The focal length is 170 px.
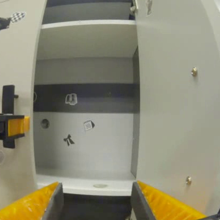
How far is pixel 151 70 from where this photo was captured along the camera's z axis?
10.48 inches

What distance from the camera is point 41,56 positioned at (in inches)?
21.87

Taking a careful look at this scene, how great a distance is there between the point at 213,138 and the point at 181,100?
0.065m

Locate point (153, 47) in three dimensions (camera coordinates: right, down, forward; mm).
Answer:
(69, -110, 243)

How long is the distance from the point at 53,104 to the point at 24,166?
0.314m

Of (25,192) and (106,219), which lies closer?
(25,192)

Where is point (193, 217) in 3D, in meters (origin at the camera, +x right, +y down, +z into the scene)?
(0.056, 0.076, 0.079)

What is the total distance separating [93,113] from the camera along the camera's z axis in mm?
598

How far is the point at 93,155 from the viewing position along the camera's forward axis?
594 mm

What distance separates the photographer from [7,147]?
12.03 inches

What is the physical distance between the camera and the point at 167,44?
180mm

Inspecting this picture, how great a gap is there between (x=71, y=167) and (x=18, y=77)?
0.423 m

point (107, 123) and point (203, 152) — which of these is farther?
point (107, 123)

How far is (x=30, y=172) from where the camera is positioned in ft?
1.112

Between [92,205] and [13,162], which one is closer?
[13,162]

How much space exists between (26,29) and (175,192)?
1.548 feet

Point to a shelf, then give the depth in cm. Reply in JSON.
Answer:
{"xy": [87, 37], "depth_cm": 43.8}

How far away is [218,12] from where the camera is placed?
84mm

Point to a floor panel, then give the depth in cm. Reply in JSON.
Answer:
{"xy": [84, 184], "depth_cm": 42.5}
